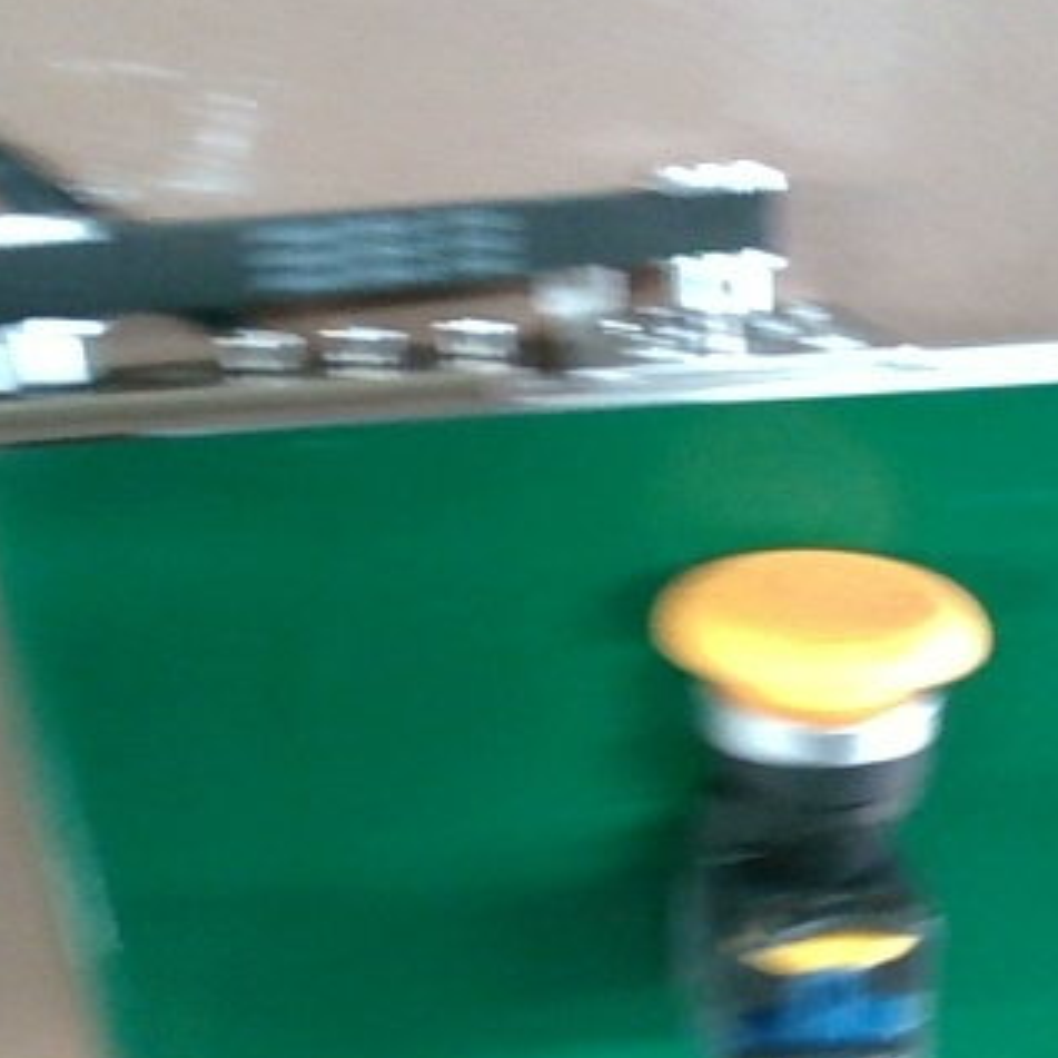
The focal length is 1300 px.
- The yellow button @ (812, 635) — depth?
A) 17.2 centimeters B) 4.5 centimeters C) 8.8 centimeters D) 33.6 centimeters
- A)
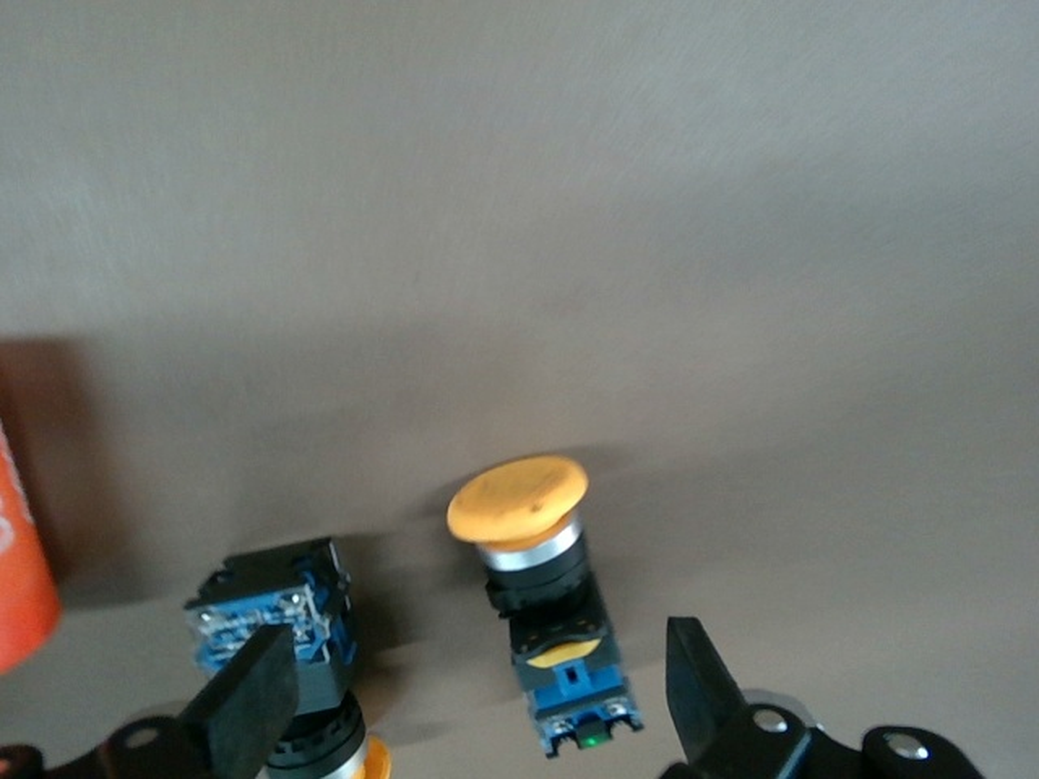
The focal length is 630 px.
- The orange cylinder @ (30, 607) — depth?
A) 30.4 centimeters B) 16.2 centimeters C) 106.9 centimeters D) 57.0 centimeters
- B)
